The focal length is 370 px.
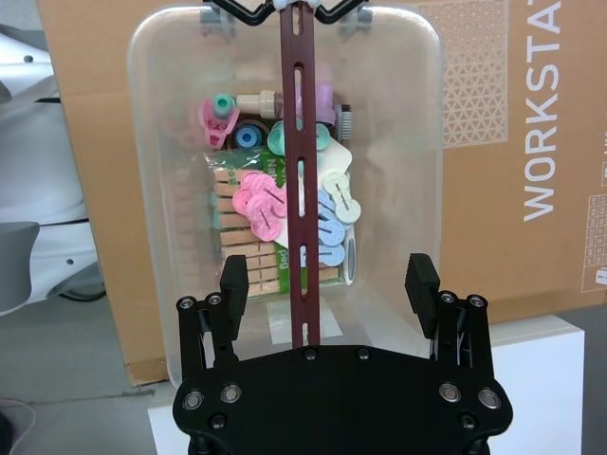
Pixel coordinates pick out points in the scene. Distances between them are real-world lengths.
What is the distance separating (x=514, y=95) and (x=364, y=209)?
206mm

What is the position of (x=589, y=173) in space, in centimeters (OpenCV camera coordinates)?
(34.1, -6.5, 43.6)

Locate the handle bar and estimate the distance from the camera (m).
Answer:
(302, 142), 0.204 m

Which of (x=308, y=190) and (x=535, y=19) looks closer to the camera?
(x=308, y=190)

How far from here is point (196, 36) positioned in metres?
0.237

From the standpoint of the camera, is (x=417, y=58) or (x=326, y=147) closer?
(x=417, y=58)

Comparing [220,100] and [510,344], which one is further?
[510,344]

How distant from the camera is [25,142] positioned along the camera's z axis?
465 millimetres

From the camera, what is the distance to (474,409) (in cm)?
10.4

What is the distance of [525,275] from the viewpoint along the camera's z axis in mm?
453

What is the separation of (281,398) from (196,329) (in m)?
0.053

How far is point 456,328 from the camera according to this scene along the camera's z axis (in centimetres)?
14.5

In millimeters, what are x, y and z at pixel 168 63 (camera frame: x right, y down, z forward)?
(-89, -111, 247)

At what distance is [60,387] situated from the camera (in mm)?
925

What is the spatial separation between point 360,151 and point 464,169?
0.399 feet

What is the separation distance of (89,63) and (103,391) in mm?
882

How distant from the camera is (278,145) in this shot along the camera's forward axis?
1.101 ft

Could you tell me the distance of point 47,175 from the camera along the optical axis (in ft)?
1.580
